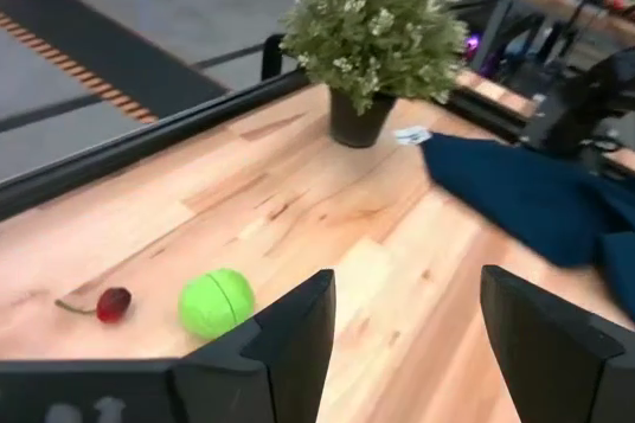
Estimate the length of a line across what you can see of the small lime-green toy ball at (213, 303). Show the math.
True size ≈ 5.1 cm
Endpoints: (180, 320), (248, 286)
Apparent size = √((248 - 180)² + (320 - 286)²) = 76 px
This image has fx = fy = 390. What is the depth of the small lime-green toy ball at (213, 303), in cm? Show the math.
Depth = focal length · true size / apparent size = 390 · 5.1 / 76 = 26.2 cm
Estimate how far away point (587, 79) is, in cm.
52.2
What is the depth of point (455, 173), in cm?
48.9
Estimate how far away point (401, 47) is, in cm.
33.6
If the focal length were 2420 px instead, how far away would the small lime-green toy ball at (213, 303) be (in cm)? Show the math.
Depth = focal length · true size / apparent size = 2420 · 5.1 / 76 = 162.4 cm
